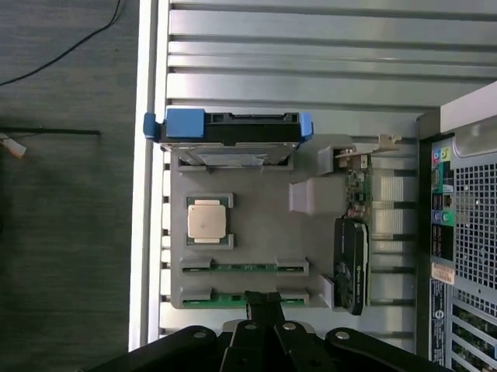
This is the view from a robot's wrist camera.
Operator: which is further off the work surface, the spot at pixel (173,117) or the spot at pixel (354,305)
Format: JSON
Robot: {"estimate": "spot at pixel (173,117)"}
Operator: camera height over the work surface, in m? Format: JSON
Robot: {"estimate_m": 0.37}
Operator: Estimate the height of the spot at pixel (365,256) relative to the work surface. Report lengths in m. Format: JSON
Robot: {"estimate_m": 0.07}
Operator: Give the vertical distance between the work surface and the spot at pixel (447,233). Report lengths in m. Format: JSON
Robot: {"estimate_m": 0.04}
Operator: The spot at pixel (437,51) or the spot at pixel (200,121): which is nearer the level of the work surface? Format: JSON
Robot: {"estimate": "spot at pixel (437,51)"}
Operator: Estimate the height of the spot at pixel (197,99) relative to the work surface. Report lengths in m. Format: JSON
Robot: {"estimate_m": 0.00}
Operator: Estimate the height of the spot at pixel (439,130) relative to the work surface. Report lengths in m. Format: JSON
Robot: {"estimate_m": 0.05}
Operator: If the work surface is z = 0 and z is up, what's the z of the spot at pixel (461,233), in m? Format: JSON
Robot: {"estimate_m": 0.06}
